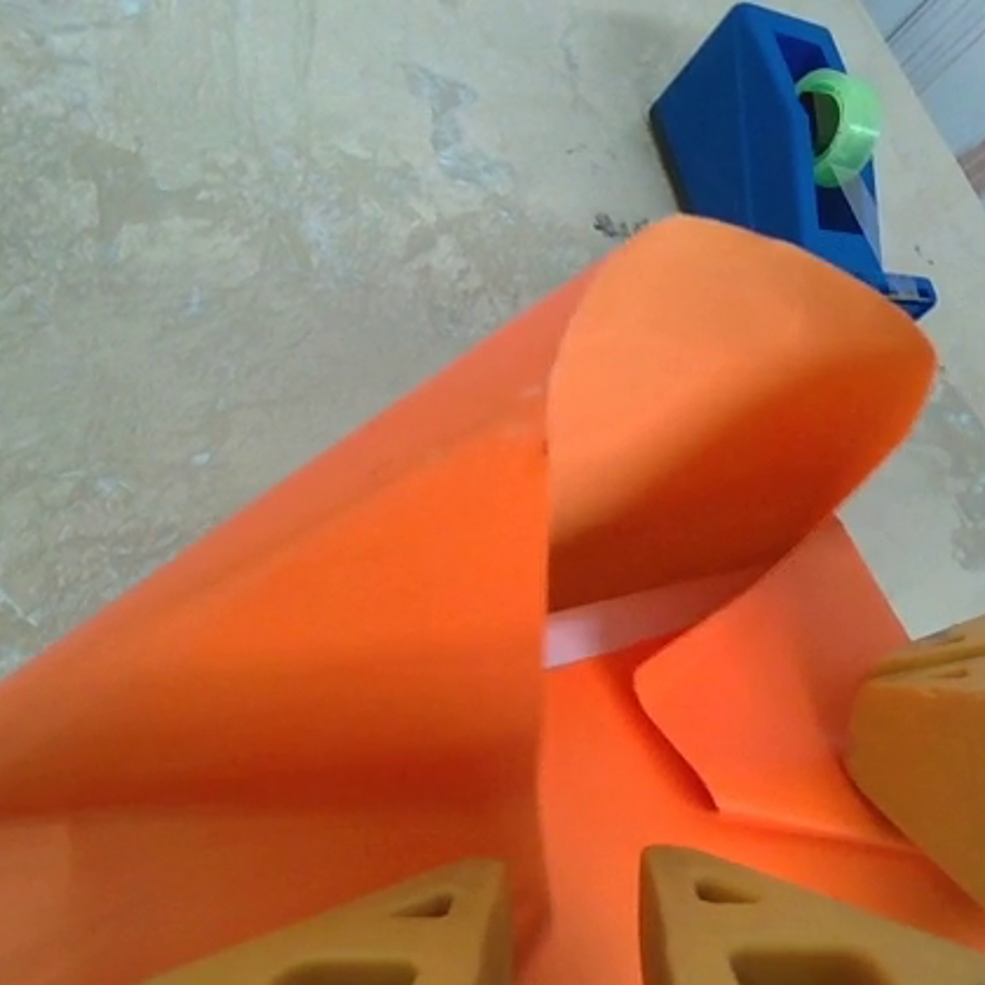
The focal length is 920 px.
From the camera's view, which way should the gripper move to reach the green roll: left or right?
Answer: right
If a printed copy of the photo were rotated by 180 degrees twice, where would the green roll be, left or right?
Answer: right
